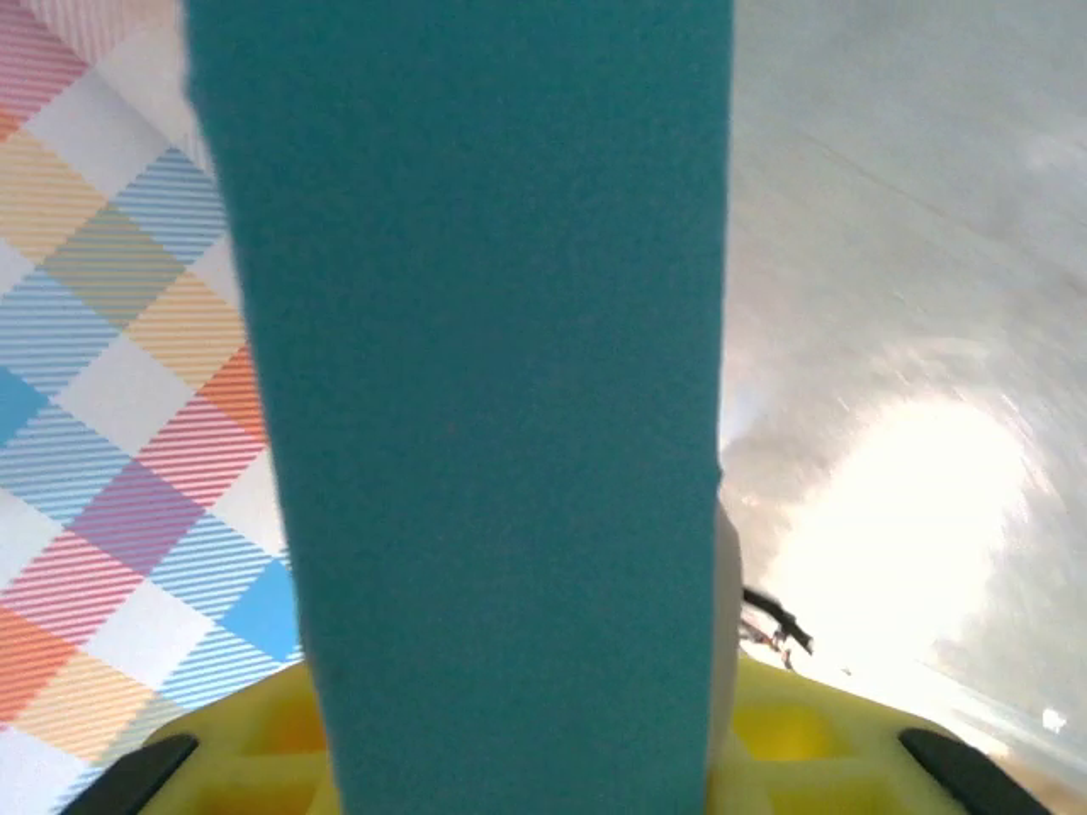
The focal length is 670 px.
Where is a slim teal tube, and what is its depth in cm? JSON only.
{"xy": [473, 191], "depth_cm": 4.3}
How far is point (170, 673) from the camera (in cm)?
68.3
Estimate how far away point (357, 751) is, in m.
0.051
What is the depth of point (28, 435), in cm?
61.4
